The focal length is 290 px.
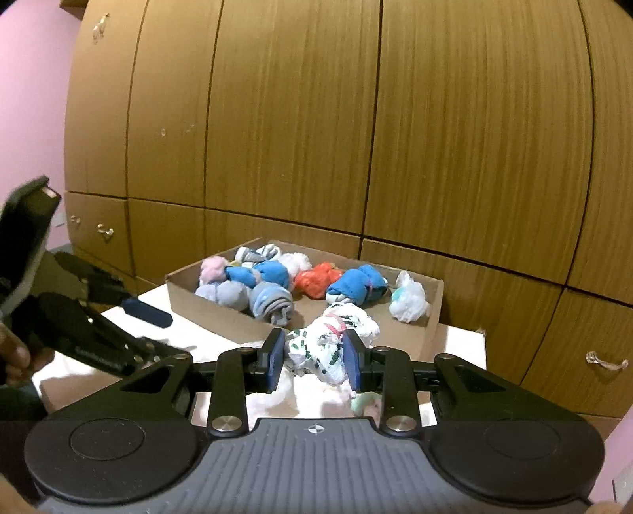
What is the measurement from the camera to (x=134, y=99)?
527mm

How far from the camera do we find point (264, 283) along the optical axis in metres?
0.341

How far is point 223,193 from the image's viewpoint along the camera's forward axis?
1.657 ft

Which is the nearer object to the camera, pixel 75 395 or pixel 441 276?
pixel 75 395

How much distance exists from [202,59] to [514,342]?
0.741 metres

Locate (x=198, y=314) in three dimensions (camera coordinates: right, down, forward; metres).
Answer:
(-0.138, 0.042, 0.328)

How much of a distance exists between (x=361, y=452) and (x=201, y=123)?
1.891 ft

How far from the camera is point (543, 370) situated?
375 millimetres

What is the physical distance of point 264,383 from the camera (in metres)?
0.095

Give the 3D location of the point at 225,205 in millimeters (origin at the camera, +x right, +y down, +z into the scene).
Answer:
(-164, -134, 513)

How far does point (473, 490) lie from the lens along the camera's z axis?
3.7 centimetres

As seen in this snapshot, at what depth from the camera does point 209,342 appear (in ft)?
1.065

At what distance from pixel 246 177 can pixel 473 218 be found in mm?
358

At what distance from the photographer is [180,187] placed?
1.802ft

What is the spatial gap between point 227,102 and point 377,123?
0.268 meters

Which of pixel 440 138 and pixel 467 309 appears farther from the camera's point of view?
pixel 467 309

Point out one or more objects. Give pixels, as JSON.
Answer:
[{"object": "pink band", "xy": [335, 322]}]
